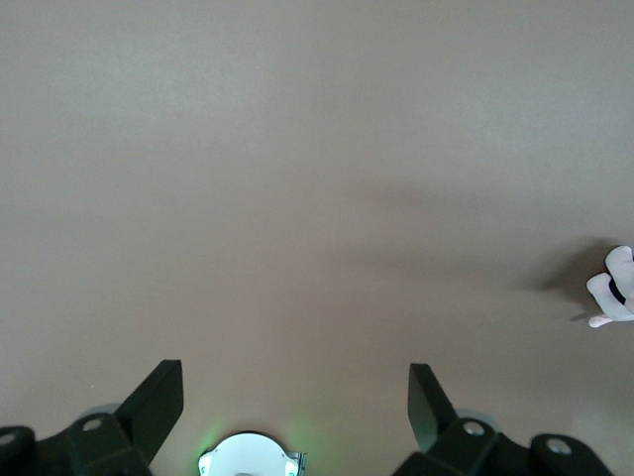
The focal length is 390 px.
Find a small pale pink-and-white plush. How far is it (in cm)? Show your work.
Position in the image: (619, 263)
Opposite edges: (610, 252), (610, 321)
Size in the image = 321 - 252 = 69 px
Actual size ≈ 11.2 cm
Depth = focal length * actual size / size in the image = 390 * 11.2 / 69 = 63.3 cm
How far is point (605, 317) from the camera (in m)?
0.63
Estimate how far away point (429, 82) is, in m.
0.54
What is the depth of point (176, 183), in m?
0.57
